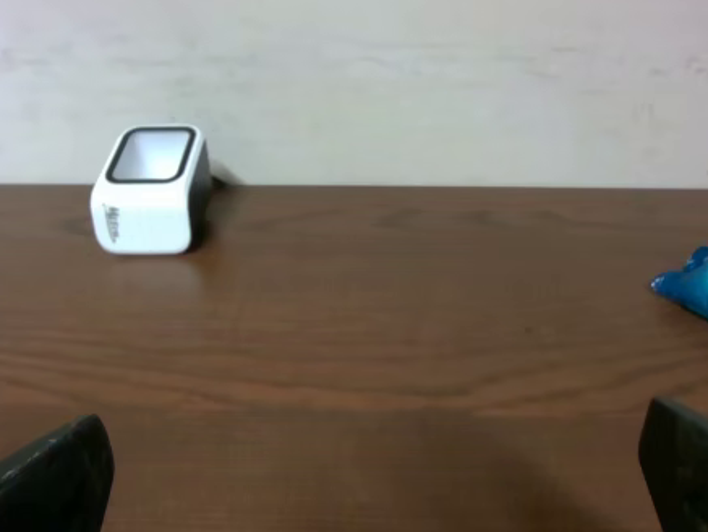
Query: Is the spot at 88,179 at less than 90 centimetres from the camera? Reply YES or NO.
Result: YES
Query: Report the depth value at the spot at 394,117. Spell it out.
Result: fifty-seven centimetres
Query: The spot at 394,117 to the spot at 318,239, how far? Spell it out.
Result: seventeen centimetres
